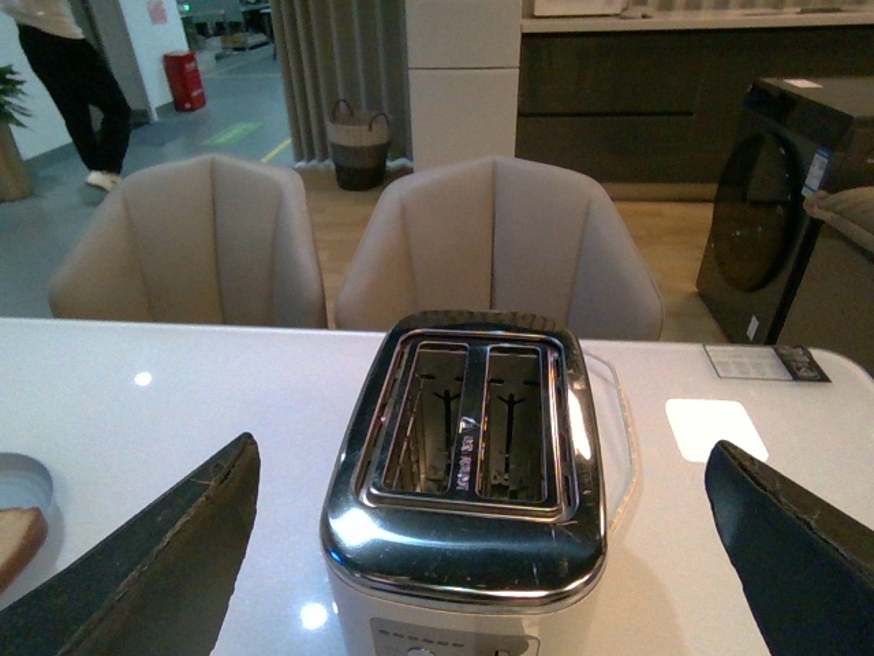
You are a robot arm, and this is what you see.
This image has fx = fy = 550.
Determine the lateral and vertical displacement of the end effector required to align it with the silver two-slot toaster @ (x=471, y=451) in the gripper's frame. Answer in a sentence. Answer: Go 1.2 cm to the right and 15.1 cm down.
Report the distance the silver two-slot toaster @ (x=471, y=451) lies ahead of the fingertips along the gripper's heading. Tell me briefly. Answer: The silver two-slot toaster @ (x=471, y=451): 16.8 cm.
